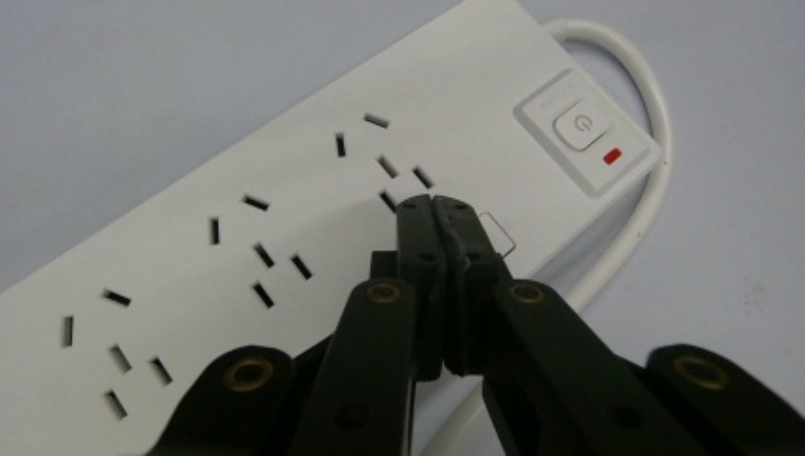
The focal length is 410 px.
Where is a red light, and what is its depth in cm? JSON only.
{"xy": [614, 156], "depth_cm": 12.8}
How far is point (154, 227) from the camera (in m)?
0.11
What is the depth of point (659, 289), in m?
0.14
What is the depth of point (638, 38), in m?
0.17
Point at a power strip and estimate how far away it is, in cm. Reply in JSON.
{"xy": [471, 118], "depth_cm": 13.0}
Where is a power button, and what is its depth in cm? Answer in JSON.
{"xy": [581, 124], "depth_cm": 12.9}
